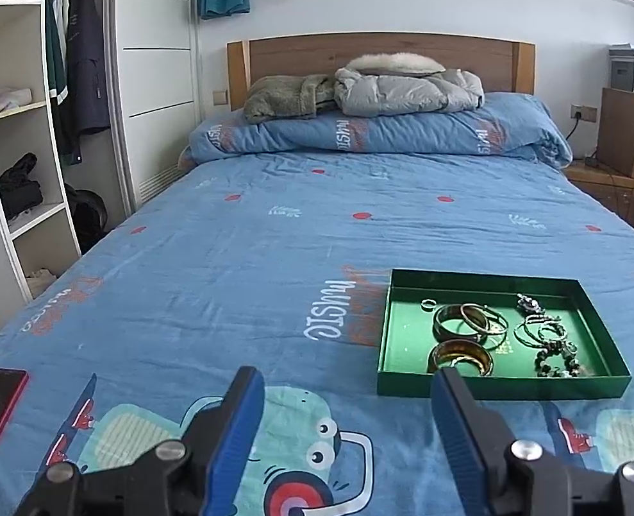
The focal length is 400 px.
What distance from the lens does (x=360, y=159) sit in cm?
139.2

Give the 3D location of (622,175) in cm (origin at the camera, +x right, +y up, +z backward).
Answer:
(147.3, 42.0, -146.4)

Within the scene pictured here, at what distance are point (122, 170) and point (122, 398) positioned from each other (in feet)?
4.407

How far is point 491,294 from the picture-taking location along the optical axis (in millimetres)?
546

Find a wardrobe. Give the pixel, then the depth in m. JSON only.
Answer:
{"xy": [34, 108], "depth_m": 1.010}

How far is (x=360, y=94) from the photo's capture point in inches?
55.44

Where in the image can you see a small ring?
(429, 303)

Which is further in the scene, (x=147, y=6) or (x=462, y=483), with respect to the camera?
(x=147, y=6)

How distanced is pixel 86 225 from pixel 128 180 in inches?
10.45

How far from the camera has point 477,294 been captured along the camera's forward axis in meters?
0.549

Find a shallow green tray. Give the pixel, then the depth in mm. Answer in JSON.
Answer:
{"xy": [406, 352], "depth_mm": 460}

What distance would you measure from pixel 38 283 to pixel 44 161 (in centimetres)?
47.0

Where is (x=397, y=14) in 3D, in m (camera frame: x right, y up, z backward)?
(0.381, 1.231, -1.682)

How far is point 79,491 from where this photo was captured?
64mm

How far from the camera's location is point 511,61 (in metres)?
1.622

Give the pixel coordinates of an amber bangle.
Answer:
[460,356]

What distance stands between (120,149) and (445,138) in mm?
1314

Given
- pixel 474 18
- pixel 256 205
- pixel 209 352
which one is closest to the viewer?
pixel 209 352

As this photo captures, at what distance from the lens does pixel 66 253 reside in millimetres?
1298

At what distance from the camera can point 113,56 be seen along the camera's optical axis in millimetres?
1285

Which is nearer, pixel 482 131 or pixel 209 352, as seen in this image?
pixel 209 352
